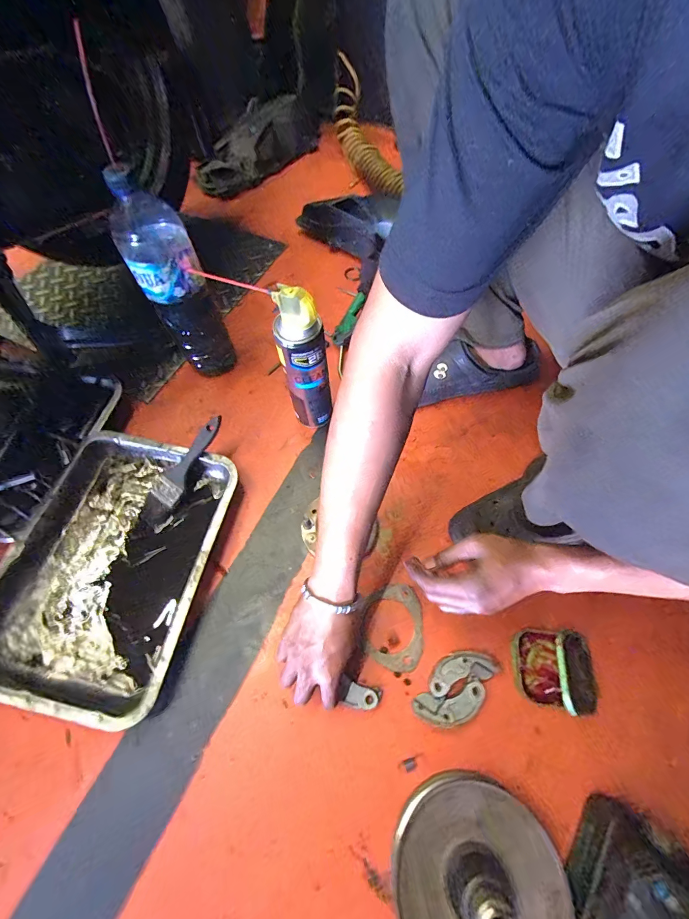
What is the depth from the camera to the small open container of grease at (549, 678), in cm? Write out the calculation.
Edge pixels: (570, 629), (570, 716)
Physical span across the line of sight ≈ 9.9 cm
Span in the image = 716 - 629 = 87 px
Focal length ≈ 350 px
Distance = focal length * physical span / span in the image = 350 * 9.9 / 87 = 39.8 cm
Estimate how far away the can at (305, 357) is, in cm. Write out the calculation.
Edge pixels: (289, 286), (315, 430)
Physical span across the line of sight ≈ 20.9 cm
Span in the image = sqrt((315 - 289)^2 + (430 - 286)^2) = 146 px
Distance = focal length * physical span / span in the image = 350 * 20.9 / 146 = 50.1 cm
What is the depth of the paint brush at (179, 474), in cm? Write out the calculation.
Edge pixels: (216, 416), (154, 531)
Physical span across the line of sight ≈ 19.6 cm
Span in the image = sqrt((216 - 154)^2 + (531 - 416)^2) = 131 px
Distance = focal length * physical span / span in the image = 350 * 19.6 / 131 = 52.4 cm
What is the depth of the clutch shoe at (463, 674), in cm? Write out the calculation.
Edge pixels: (428, 688), (496, 661)
Physical span across the line of sight ≈ 9.0 cm
Span in the image = sqrt((496 - 428)^2 + (688 - 661)^2) = 73 px
Distance = focal length * physical span / span in the image = 350 * 9.0 / 73 = 43.2 cm
